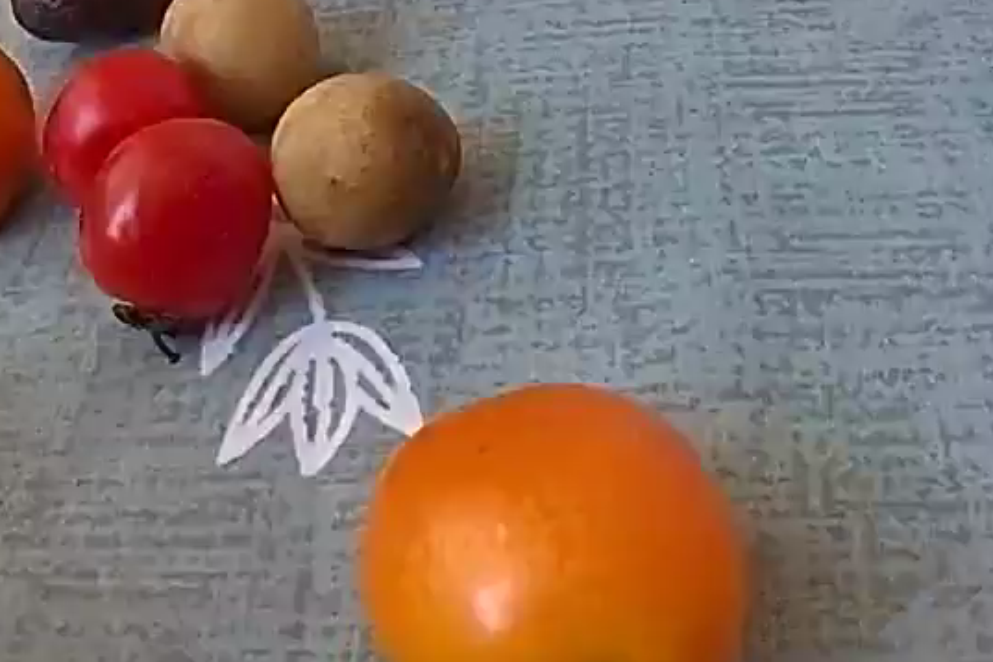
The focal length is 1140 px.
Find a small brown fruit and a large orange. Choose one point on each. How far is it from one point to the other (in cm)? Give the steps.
Small brown fruit: at (368, 150), depth ~ 14.6 cm
Large orange: at (553, 551), depth ~ 9.7 cm
Offset in the image plane ~ 5.6 cm
Depth offset = 14.6 - 9.7 = 4.9 cm
Distance = sqrt(offset in the image plane**2 + depth offset**2) = sqrt(5.6**2 + 4.9**2) = 7.4 cm
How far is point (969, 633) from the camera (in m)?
0.122
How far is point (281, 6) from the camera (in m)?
0.172
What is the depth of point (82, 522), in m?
0.137
